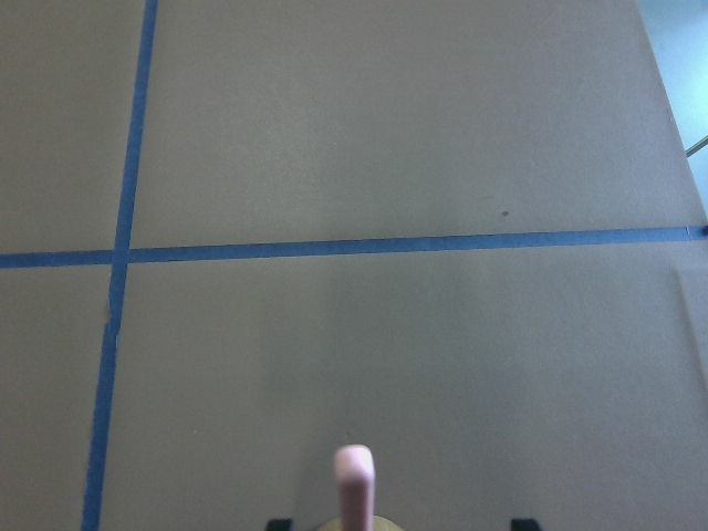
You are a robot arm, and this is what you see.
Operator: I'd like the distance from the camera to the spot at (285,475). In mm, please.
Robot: 293
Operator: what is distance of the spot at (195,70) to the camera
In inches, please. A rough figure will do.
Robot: 15
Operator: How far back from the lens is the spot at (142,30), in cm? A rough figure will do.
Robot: 40
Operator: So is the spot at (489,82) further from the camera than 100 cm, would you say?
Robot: No
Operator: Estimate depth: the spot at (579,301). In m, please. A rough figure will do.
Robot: 0.33
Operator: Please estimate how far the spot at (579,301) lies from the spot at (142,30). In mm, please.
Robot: 382
